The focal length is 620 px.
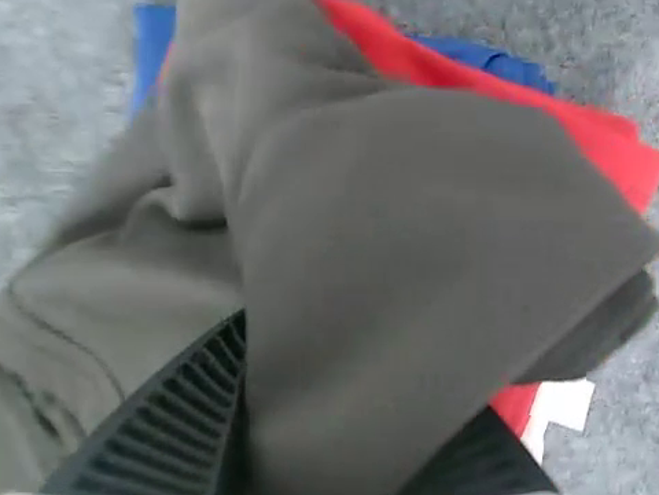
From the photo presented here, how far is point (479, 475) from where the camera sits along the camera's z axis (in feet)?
0.285

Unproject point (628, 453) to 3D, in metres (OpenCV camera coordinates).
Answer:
(0.118, 0.081, 0.250)

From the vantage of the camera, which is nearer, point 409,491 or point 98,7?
point 409,491

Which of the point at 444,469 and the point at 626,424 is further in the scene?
the point at 626,424

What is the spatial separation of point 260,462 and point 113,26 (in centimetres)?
17.8

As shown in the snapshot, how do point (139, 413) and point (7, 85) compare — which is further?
point (7, 85)

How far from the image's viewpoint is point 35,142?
229mm

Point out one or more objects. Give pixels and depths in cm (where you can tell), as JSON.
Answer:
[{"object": "red shirt", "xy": [591, 140]}, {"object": "blue shirt", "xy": [153, 30], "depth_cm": 20.8}, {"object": "olive shirt", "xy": [359, 230]}]

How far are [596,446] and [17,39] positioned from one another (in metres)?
0.267

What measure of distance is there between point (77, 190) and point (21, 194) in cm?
2.1

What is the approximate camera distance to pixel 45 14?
0.725ft

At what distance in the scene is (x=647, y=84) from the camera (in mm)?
224

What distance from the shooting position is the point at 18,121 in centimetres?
22.8

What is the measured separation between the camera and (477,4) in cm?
21.9

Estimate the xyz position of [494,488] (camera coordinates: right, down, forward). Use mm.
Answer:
(22, 32, 84)

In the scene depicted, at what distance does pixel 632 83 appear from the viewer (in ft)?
0.735

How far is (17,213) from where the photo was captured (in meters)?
0.233

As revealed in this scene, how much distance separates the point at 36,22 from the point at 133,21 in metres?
0.035
